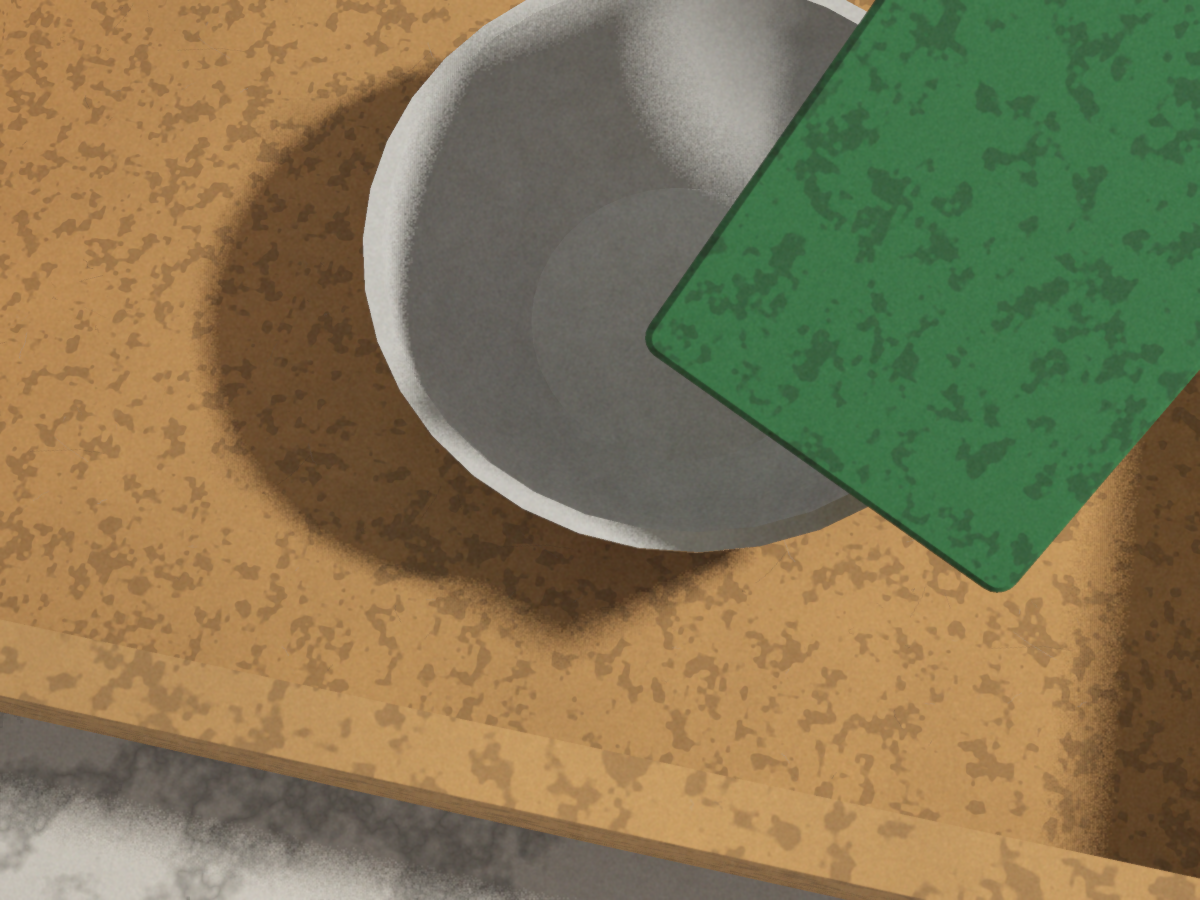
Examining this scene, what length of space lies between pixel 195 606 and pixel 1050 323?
149 millimetres

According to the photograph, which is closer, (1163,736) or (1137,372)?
(1137,372)

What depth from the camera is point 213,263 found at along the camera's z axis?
0.811ft

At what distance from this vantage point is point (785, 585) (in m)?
0.226

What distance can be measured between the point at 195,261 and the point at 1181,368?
0.572 ft

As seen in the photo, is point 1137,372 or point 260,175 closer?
point 1137,372

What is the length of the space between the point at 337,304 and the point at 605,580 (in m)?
0.073

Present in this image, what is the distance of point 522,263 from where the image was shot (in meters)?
0.239

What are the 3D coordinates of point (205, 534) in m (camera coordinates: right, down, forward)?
(-0.069, 0.015, 0.230)

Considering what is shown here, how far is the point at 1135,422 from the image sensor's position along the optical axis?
15.5 cm

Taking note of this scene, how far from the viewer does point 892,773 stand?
0.216 m

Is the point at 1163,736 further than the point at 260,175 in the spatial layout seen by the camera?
No

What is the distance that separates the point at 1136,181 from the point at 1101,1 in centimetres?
2.0

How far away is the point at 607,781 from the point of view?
0.146 m

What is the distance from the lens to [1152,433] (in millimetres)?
234

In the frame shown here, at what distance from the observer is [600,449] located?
0.228 m

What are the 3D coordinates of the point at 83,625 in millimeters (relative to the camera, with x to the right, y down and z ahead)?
(-89, 30, 226)

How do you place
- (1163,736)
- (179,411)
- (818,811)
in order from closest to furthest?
(818,811) → (1163,736) → (179,411)

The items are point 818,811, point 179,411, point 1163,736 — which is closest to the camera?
point 818,811

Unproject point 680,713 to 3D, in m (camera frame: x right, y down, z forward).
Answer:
(0.013, 0.044, 0.219)

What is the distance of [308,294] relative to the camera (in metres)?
0.245

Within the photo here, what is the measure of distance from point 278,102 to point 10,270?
60 millimetres

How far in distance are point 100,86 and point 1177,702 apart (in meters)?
0.230
